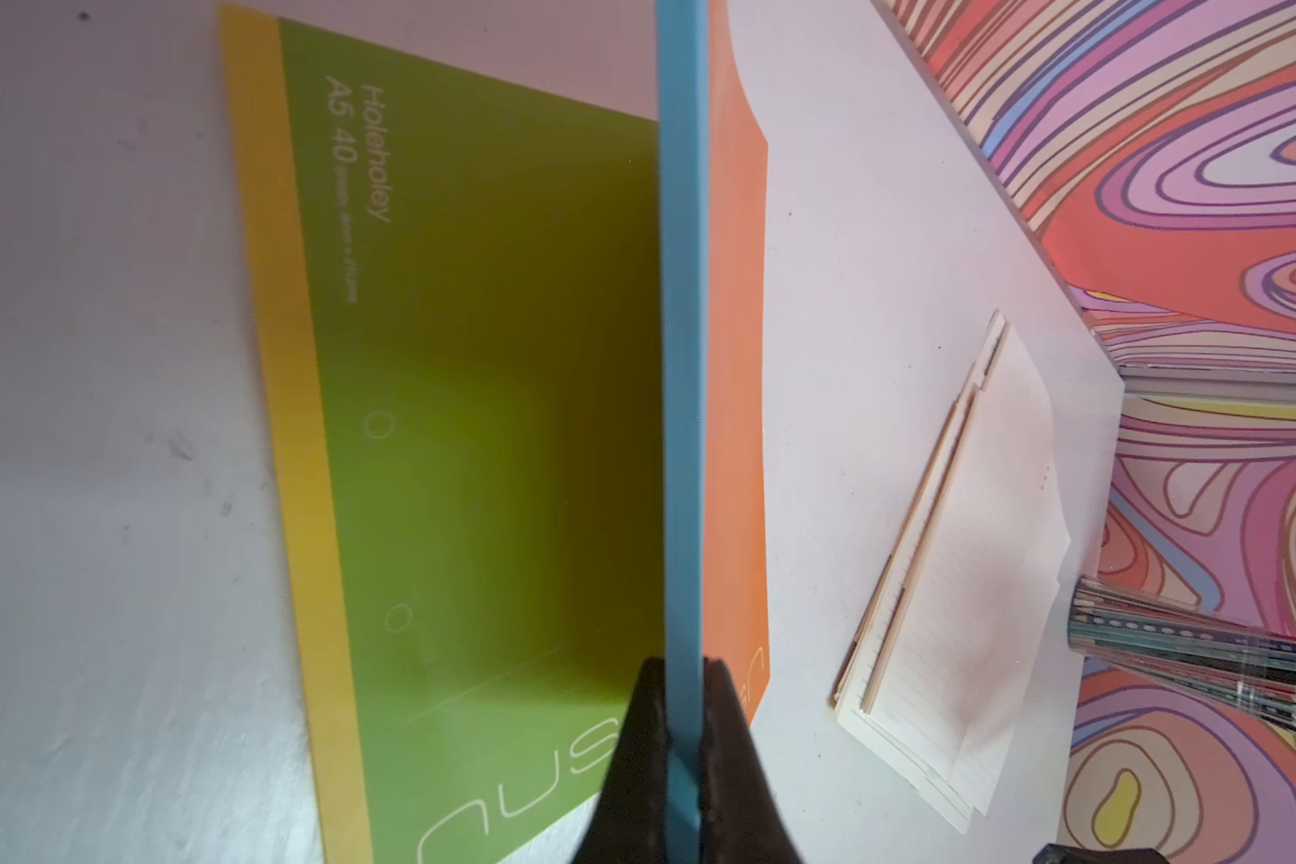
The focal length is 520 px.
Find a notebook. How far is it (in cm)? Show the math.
Pixel: (929, 689)
Edge pixels: (902, 773), (1045, 387)
Apparent span = sqrt((1045 - 902)^2 + (773 - 387)^2) = 412 px
Actual span ≈ 28.9 cm
Distance from the camera = focal length * actual span / apparent span = 520 * 28.9 / 412 = 36.5 cm
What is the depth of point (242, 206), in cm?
11.2
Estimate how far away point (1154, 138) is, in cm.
34.8
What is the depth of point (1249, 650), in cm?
49.0
